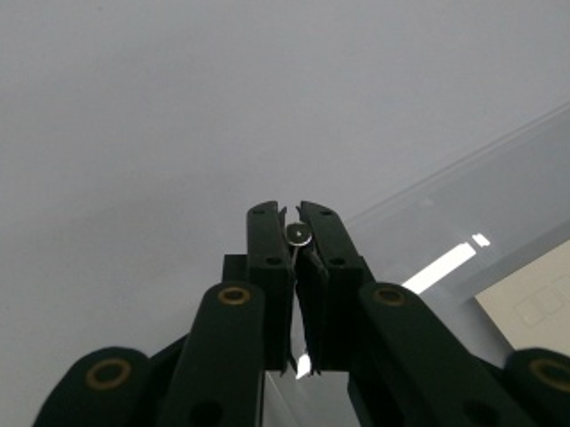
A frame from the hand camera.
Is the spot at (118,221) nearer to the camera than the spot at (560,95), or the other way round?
The spot at (118,221)
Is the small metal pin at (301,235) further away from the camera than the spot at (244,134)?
No
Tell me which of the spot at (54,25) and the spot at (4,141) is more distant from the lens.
The spot at (54,25)
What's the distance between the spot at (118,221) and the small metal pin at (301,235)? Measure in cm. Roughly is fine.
About 9 cm
